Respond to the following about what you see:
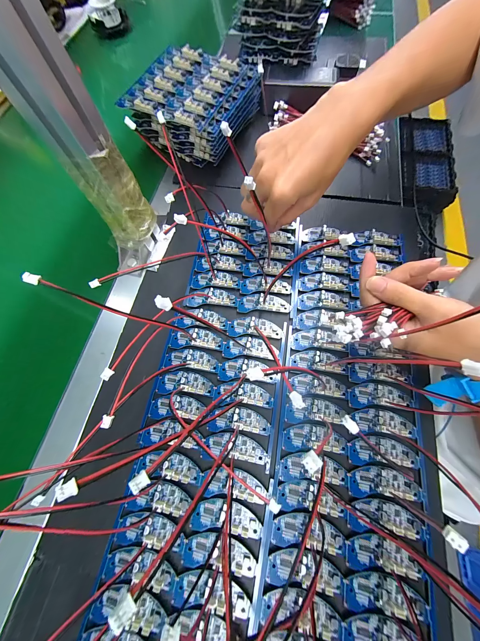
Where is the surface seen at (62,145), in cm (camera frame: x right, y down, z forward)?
(-15.2, -15.0, 19.4)

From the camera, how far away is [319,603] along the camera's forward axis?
0.606ft

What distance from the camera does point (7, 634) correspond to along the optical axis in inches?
7.02

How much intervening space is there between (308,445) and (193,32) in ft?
5.192

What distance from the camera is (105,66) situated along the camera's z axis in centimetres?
63.3

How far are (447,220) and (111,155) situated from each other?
149.2cm

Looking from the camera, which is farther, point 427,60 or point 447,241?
point 447,241

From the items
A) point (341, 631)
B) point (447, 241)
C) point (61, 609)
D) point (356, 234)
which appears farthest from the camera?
point (447, 241)

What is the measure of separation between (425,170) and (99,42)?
55.27 inches

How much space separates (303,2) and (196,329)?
53.2 cm

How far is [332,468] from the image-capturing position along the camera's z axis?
0.717 feet

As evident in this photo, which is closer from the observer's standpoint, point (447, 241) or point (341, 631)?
point (341, 631)

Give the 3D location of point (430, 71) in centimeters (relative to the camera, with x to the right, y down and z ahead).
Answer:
(17.6, -22.9, 20.9)

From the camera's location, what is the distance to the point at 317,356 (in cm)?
25.5

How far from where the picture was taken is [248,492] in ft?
0.701

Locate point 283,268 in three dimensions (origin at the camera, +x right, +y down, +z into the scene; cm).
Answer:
(5.8, -6.9, 30.1)

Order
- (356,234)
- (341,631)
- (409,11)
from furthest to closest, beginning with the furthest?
(409,11) > (356,234) > (341,631)

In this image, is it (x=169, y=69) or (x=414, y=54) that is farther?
(x=169, y=69)

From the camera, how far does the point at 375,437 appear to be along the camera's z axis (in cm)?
22.6

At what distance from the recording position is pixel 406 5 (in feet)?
2.112

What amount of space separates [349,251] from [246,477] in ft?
0.973

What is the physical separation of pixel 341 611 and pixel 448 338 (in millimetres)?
238

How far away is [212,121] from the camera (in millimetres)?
314
